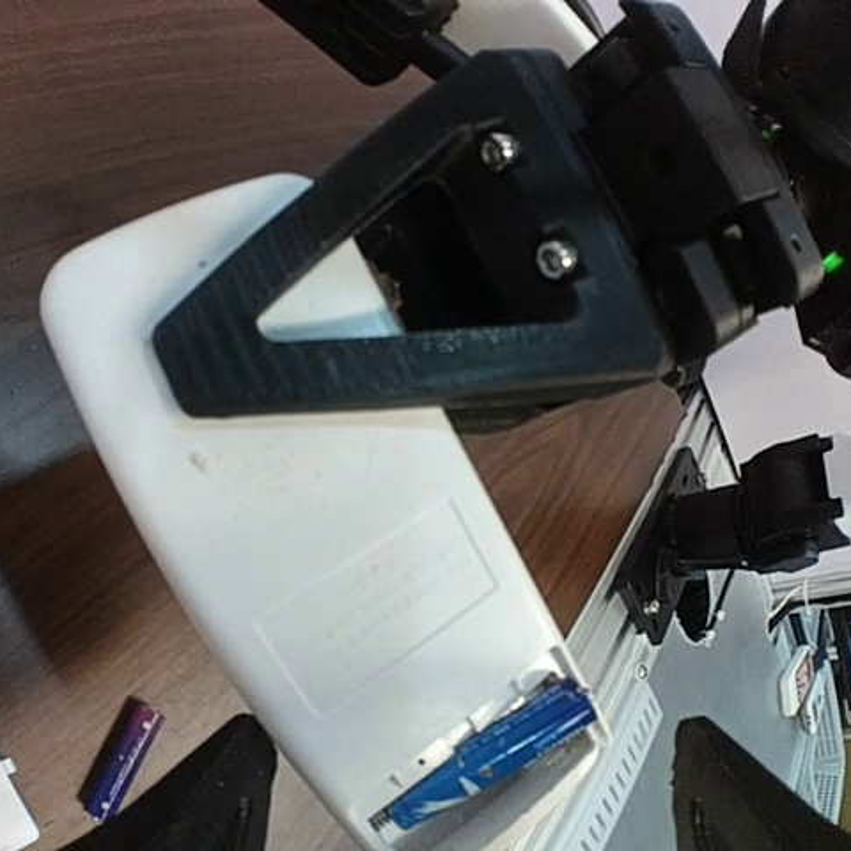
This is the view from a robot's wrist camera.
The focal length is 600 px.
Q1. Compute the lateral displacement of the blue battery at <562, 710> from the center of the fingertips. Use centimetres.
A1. Something like 1.7 centimetres right.

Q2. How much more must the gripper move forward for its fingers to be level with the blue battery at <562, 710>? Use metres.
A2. Approx. 0.010 metres.

